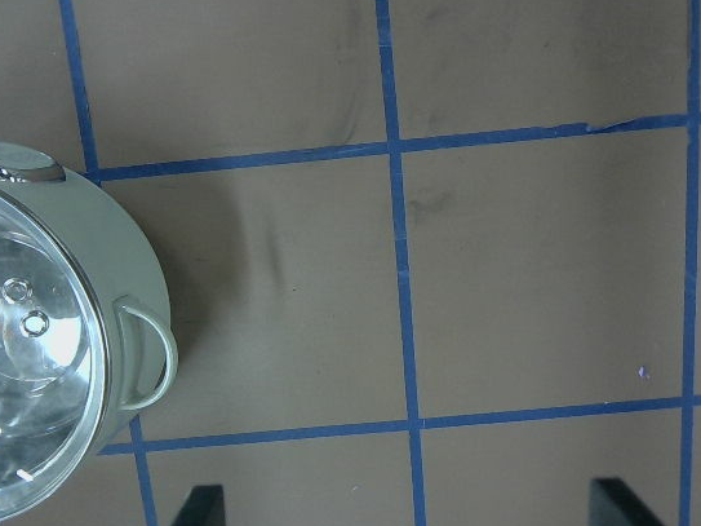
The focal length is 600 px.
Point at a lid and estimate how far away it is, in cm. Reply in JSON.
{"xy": [23, 357], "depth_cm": 44.9}
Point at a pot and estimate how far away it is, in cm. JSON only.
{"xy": [58, 340], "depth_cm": 45.7}
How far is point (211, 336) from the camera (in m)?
0.508
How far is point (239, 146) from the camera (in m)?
0.476
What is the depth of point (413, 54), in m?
0.461
